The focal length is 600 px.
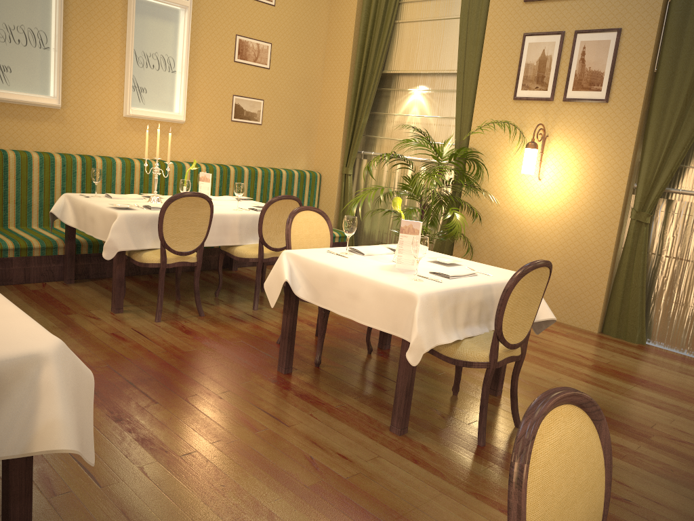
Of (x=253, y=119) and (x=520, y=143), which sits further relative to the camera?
(x=253, y=119)

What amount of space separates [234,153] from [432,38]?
259cm

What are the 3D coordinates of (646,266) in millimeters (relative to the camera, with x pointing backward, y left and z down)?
(-5246, -2618, 50)

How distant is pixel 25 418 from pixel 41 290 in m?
3.57

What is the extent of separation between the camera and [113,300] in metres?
4.41

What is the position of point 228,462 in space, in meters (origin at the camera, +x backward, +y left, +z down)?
(-2.60, 0.51, 0.87)

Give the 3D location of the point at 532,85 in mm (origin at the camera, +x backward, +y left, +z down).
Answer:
(-5699, -1758, -1661)

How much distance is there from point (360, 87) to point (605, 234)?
3.42 metres

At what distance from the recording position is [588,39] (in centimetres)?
530

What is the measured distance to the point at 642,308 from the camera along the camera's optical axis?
5.18 meters

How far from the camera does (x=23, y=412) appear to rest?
1585mm

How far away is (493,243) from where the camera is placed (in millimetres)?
6096

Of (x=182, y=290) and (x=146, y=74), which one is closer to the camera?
(x=182, y=290)

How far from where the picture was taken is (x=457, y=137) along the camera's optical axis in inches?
251

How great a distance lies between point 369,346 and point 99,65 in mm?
3857

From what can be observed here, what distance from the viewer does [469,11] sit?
618cm

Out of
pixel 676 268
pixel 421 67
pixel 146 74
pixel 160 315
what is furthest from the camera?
pixel 421 67

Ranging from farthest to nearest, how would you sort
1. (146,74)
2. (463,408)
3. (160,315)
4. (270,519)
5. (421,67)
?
1. (421,67)
2. (146,74)
3. (160,315)
4. (463,408)
5. (270,519)

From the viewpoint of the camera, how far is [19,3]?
5228mm

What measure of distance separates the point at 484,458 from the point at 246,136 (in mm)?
5181

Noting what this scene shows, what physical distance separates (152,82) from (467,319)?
4.58 m

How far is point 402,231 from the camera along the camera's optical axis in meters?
3.32

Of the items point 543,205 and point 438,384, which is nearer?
point 438,384
